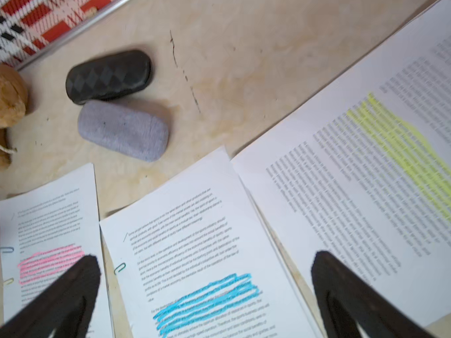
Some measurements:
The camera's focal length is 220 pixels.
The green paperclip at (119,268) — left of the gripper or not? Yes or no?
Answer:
Yes
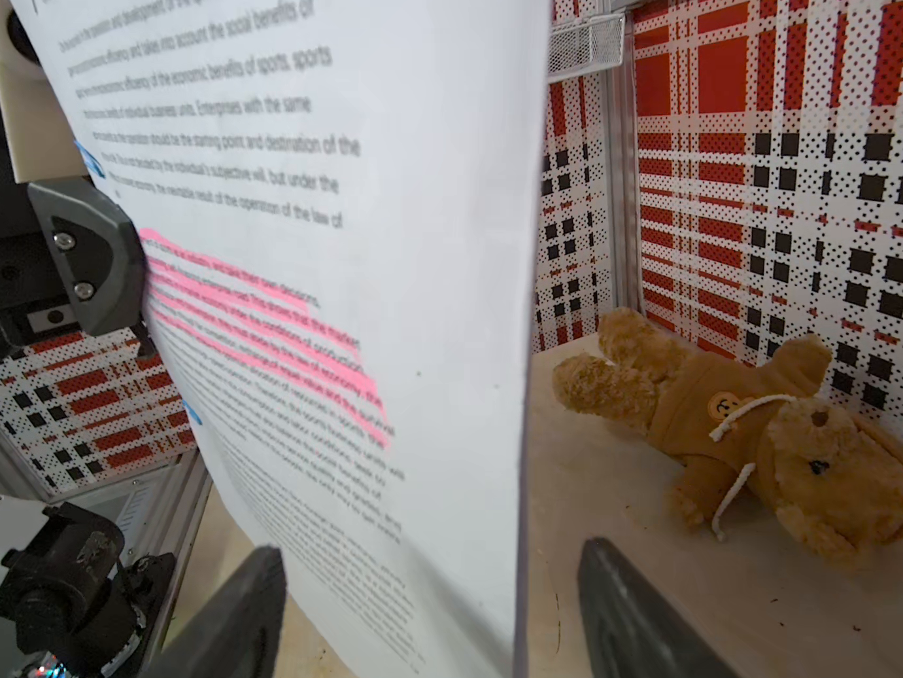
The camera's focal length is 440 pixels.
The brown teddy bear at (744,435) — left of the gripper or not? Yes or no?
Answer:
No
